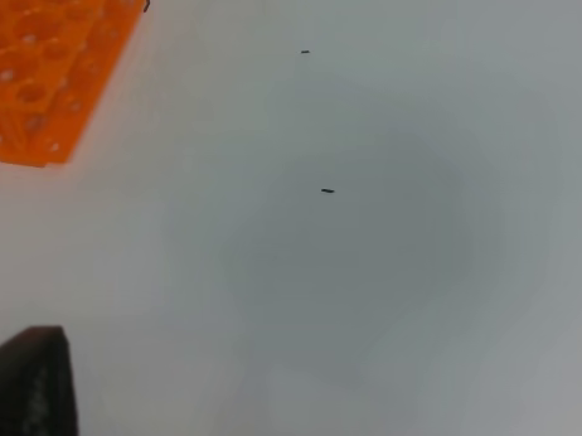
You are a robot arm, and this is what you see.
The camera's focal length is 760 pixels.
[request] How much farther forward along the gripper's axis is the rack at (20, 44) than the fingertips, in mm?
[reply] 336 millimetres.
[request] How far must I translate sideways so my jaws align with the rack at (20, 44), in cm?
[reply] Roughly 18.1 centimetres left for the rack at (20, 44).
